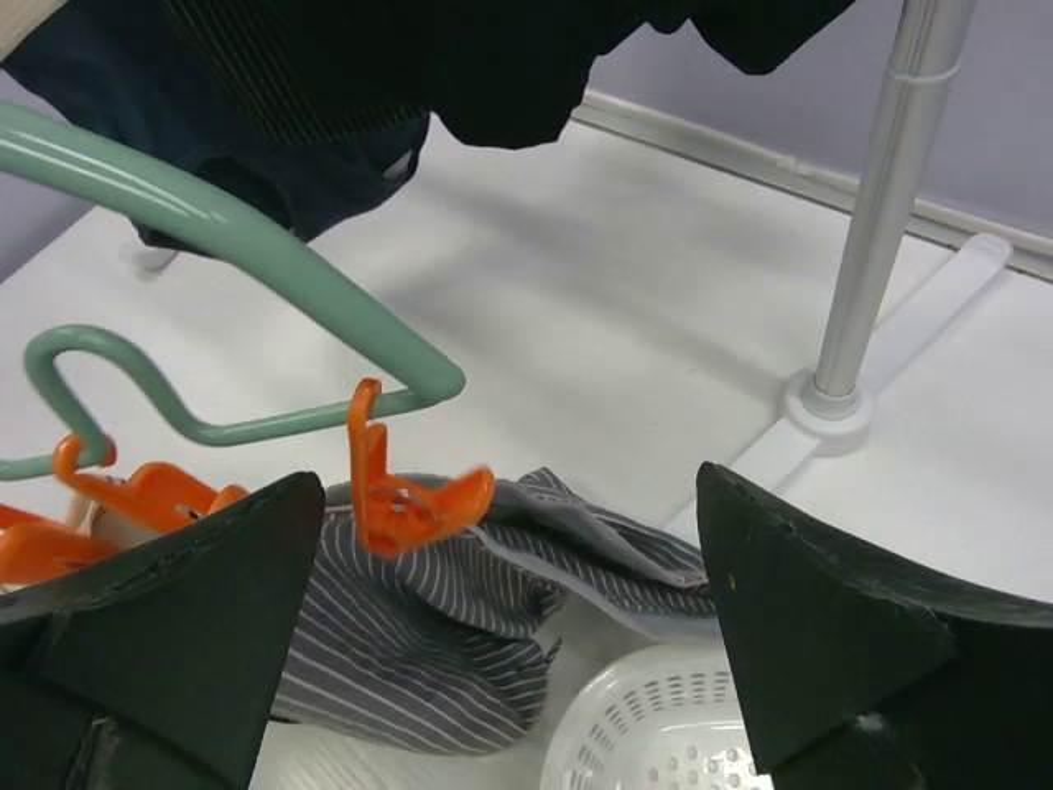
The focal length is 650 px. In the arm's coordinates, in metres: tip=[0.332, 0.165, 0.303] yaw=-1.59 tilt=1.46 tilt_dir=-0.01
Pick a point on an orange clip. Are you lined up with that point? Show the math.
Orange clip: at (158, 497)
Going straight down, the gripper lands at: (597, 695)
Offset right in the picture ≈ -0.084 m
Offset up in the picture ≈ 0.000 m
Picture right, in the arm's axes = (cos(yaw), sin(yaw)) = (cos(-1.59), sin(-1.59)) = (-0.019, -1.000)
Picture up, in the arm's axes = (-sin(yaw), cos(yaw)) = (1.000, -0.019)
Move = offset right * picture right + offset up * picture up = -0.084 * (-0.019, -1.000) + 0.000 * (1.000, -0.019) = (0.002, 0.084) m
Goal = tip + move = (0.332, 0.165) + (0.002, 0.084) = (0.334, 0.249) m
Length of the move = sqrt(0.002^2 + 0.084^2) = 0.084 m
Lined up (within 0.02 m)? 0.084 >= 0.02, so no
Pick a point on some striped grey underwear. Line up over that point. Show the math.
Striped grey underwear: at (458, 659)
Going straight down, the gripper lands at: (597, 695)
Offset right in the picture ≈ -0.074 m
Offset up in the picture ≈ 0.016 m
Picture right, in the arm's axes = (cos(yaw), sin(yaw)) = (cos(-1.59), sin(-1.59)) = (-0.019, -1.000)
Picture up, in the arm's axes = (-sin(yaw), cos(yaw)) = (1.000, -0.019)
Move = offset right * picture right + offset up * picture up = -0.074 * (-0.019, -1.000) + 0.016 * (1.000, -0.019) = (0.017, 0.074) m
Goal = tip + move = (0.332, 0.165) + (0.017, 0.074) = (0.349, 0.239) m
Length of the move = sqrt(0.017^2 + 0.074^2) = 0.076 m
Lined up before the move (within 0.02 m)? 0.076 >= 0.02, so no
